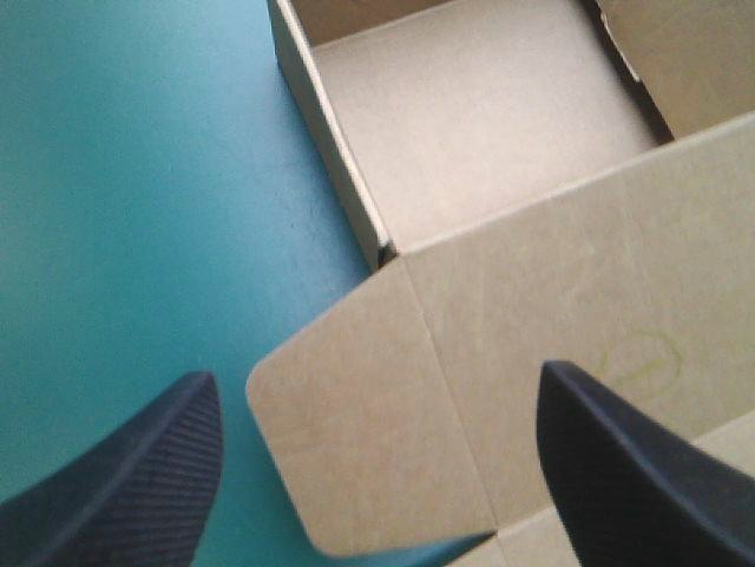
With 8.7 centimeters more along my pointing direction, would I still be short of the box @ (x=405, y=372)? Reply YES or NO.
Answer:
YES
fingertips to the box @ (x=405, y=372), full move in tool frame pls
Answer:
right 1.7 centimeters, down 9.5 centimeters, forward 16.3 centimeters
